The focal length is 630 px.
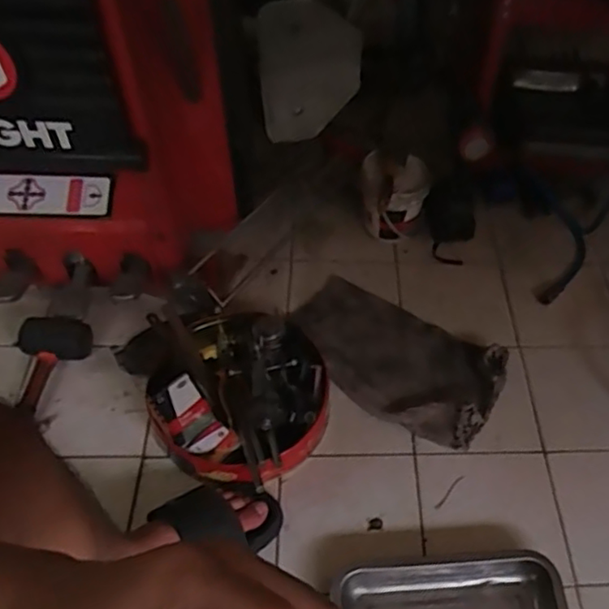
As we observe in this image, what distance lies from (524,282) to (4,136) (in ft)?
2.683

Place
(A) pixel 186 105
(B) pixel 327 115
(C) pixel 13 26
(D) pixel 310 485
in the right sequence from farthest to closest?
1. (B) pixel 327 115
2. (A) pixel 186 105
3. (D) pixel 310 485
4. (C) pixel 13 26

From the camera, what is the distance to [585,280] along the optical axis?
43.82 inches

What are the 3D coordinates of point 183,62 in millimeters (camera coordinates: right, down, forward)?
(-160, -328, 898)

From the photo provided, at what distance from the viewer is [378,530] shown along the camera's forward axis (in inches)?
32.74

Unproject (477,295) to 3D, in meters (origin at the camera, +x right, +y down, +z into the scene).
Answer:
(0.305, -0.015, 1.070)

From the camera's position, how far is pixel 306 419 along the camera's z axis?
855mm

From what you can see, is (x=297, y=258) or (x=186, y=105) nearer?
(x=186, y=105)

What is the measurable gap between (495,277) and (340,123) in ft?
1.349

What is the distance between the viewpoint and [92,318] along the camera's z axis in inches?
42.28

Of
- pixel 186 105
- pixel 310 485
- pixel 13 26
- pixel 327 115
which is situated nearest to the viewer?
pixel 13 26

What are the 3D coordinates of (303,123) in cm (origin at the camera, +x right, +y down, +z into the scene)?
(0.2, -29.9, 107.0)

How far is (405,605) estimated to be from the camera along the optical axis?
76.1 cm

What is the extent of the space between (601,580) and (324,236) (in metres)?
0.739

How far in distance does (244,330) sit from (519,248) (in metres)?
0.524

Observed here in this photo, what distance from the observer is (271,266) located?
113.1 centimetres

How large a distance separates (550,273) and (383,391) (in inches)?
16.24

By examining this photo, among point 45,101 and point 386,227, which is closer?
point 45,101

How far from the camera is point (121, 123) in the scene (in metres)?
0.843

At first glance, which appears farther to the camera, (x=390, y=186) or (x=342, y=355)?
(x=390, y=186)

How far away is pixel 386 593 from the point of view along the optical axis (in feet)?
2.517

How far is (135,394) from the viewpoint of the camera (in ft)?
3.261

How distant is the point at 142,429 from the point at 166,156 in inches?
17.07
